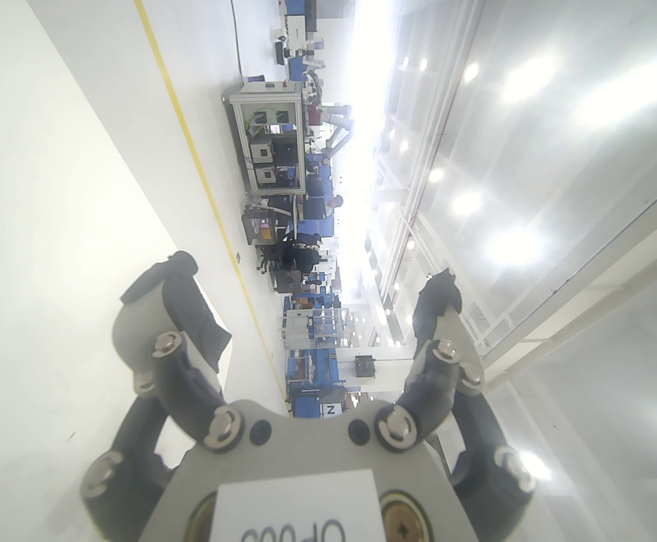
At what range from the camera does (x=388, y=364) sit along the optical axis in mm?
6165

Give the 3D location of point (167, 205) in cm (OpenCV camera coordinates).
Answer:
(-106.4, -45.6, 164.0)

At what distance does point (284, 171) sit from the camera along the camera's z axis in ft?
10.907

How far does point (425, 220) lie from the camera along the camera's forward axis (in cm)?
549.4

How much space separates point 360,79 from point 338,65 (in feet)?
1.992

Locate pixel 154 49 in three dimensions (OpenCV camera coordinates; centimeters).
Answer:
(-110.9, -150.9, 156.8)

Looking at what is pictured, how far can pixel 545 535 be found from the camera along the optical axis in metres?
3.181

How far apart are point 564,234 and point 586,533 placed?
3.778 metres

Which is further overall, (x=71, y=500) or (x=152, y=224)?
(x=152, y=224)

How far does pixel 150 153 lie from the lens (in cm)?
150.3

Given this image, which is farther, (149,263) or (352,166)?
(352,166)

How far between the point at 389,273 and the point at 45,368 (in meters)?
7.007

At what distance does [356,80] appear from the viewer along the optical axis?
5374 mm

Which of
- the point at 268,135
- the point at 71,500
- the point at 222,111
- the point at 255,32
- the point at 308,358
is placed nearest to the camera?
the point at 71,500

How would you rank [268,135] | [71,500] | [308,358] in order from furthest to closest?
1. [308,358]
2. [268,135]
3. [71,500]

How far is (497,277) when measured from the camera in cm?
378.9

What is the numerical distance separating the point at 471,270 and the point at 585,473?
9.750 feet

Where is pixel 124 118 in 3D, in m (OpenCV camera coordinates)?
(-1.094, -0.864, 1.310)

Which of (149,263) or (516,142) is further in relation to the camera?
(516,142)

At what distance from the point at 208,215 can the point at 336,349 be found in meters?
5.224

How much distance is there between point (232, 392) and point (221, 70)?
3.680 metres

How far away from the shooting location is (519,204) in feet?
10.763

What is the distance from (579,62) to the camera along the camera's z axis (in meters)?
2.460
